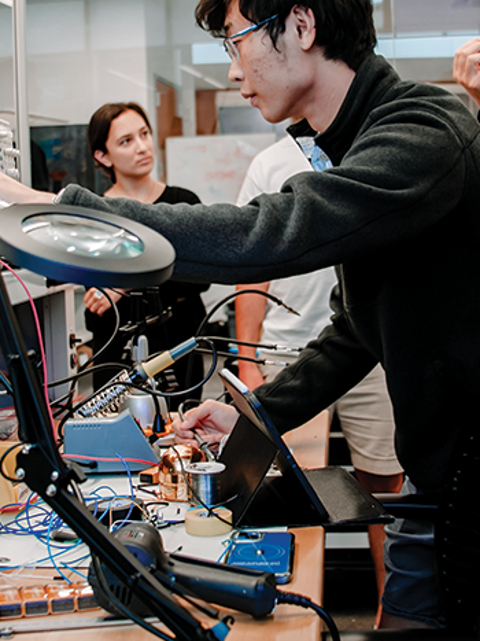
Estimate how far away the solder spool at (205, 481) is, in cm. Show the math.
Edge pixels: (205, 461), (205, 506)
Physical span across the view ≈ 6.8 cm
Span in pixels = 506 - 461 = 45 px
Focal length ≈ 750 px
Depth = focal length × physical span / span in pixels = 750 × 6.8 / 45 = 113.3 cm
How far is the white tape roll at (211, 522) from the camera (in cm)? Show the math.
Edge pixels: (184, 522), (231, 522)
Physical span across the view ≈ 6.5 cm
Span in pixels = 231 - 184 = 47 px
Depth = focal length × physical span / span in pixels = 750 × 6.5 / 47 = 103.7 cm
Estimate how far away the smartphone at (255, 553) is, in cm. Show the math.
Edge pixels: (223, 558), (293, 558)
Physical span across the view ≈ 8.9 cm
Span in pixels = 293 - 223 = 70 px
Depth = focal length × physical span / span in pixels = 750 × 8.9 / 70 = 95.4 cm
